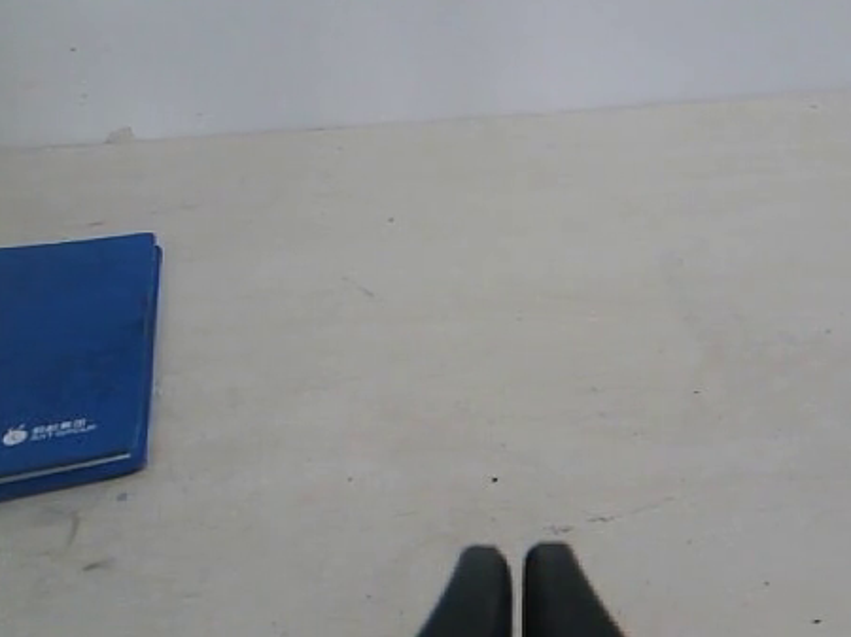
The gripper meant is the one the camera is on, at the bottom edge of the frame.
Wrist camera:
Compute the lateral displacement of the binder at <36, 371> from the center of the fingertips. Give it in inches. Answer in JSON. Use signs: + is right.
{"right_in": -8.3}

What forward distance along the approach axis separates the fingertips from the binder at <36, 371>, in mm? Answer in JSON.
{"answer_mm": 287}

